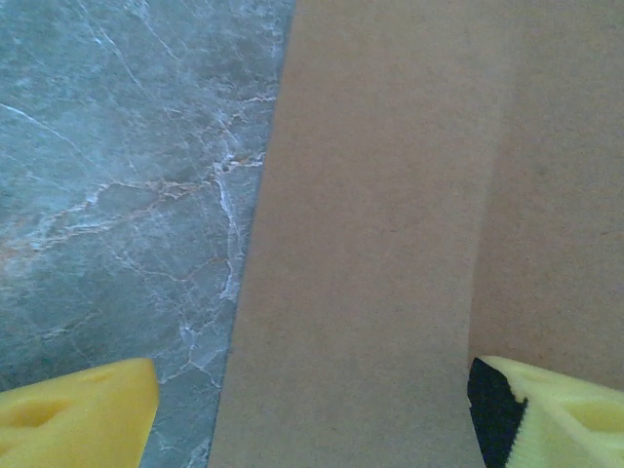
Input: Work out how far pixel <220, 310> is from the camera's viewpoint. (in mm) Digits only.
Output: 129
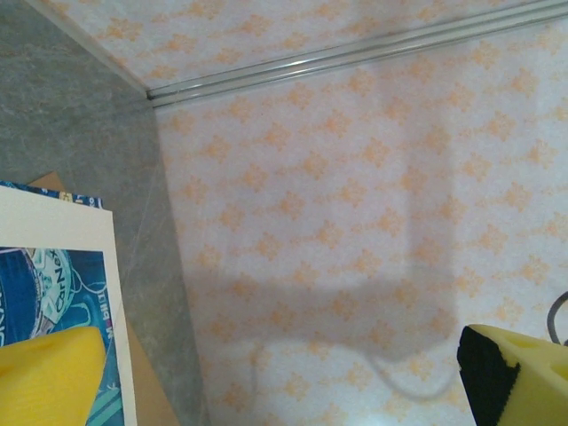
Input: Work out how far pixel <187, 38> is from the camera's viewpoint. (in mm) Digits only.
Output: 539
